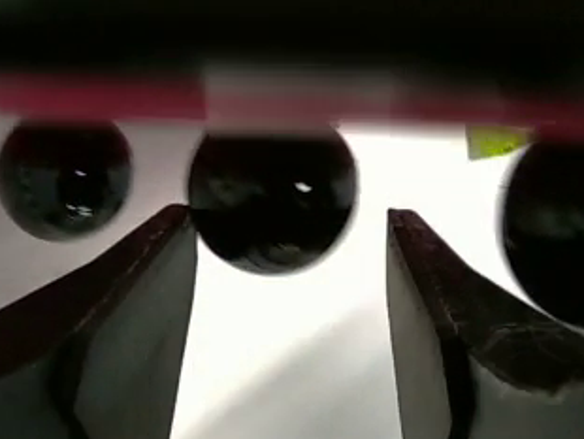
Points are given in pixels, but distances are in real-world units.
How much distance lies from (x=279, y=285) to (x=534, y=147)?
0.658 feet

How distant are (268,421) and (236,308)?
51mm

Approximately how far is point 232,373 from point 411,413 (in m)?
0.166

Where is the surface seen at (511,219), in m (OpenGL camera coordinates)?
(0.028, 0.000, -0.095)

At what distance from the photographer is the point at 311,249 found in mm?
128

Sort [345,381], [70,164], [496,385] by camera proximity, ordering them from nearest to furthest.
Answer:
1. [496,385]
2. [70,164]
3. [345,381]

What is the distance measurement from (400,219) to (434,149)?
0.254 meters

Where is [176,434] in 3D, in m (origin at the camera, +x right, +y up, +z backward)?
(-0.038, -0.070, -0.254)

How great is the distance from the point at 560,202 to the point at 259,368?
0.683ft

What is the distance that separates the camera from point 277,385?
0.971 feet

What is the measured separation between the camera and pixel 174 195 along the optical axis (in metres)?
0.238

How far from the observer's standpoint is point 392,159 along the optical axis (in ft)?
1.143

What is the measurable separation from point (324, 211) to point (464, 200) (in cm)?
30.5

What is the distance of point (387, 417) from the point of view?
369 mm

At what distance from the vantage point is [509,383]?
0.061 m

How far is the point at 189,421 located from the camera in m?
0.259

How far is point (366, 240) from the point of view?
33.7 centimetres

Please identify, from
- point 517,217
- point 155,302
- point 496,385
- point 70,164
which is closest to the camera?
point 496,385

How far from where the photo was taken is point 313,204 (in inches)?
4.88

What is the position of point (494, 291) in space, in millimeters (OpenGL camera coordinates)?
(27, -9, -99)

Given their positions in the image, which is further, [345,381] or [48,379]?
[345,381]

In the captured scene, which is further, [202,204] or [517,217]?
[202,204]

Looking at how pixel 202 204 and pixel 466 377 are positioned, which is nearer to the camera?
pixel 466 377
